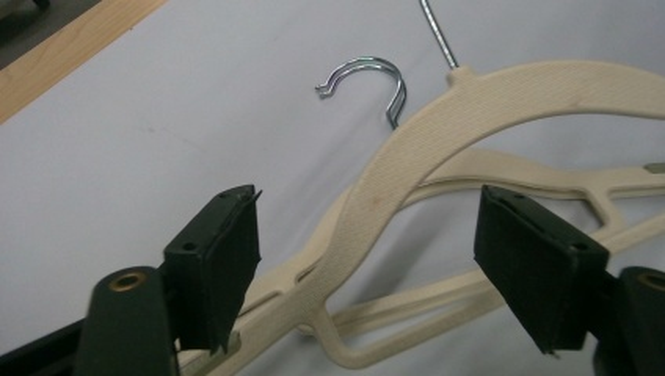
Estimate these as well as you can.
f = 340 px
hook (x, y):
(x=380, y=68)
